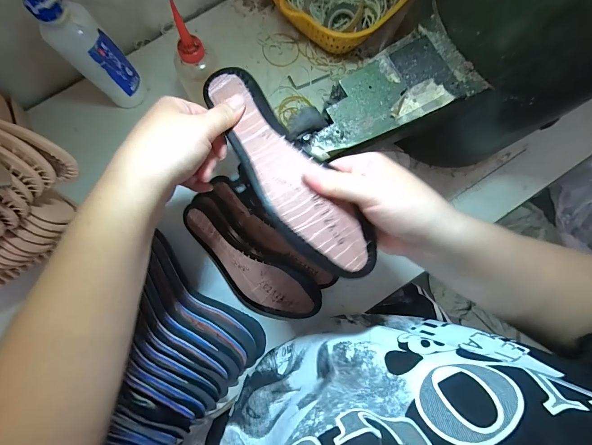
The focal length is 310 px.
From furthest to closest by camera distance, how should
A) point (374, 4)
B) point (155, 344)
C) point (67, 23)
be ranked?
point (374, 4) > point (155, 344) > point (67, 23)

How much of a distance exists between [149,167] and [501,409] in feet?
0.86

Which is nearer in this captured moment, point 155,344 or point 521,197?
point 155,344

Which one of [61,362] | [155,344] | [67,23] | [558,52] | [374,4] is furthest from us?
[374,4]

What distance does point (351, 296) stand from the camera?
446 millimetres

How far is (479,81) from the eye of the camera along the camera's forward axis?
29.4 centimetres

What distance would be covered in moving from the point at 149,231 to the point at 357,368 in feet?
0.67

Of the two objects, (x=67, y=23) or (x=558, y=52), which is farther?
(x=67, y=23)

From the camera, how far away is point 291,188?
257 millimetres

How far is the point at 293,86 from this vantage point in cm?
48.0

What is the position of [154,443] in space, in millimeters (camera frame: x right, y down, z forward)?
(-168, 261, 368)

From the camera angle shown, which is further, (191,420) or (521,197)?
(521,197)

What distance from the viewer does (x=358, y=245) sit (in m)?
0.27

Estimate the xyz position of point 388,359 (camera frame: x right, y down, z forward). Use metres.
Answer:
(0.074, 0.109, 0.249)

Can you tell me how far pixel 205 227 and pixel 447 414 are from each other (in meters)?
0.34

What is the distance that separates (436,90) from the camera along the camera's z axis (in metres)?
0.29

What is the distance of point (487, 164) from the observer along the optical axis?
48.0 centimetres

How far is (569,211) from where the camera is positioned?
114.9cm

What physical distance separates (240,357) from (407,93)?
0.37 metres

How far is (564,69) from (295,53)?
1.139ft

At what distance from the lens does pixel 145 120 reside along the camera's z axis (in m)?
0.23

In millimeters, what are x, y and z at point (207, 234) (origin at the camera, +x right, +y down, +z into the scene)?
(-124, 17, 435)

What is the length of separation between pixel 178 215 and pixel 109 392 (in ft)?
0.83
